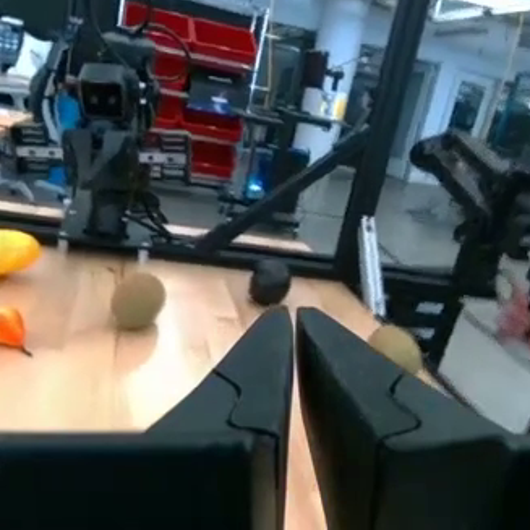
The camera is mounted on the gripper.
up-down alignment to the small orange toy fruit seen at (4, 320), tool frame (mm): 163 down
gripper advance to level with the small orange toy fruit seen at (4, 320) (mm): 307
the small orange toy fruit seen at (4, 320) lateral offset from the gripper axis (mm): 223 to the left
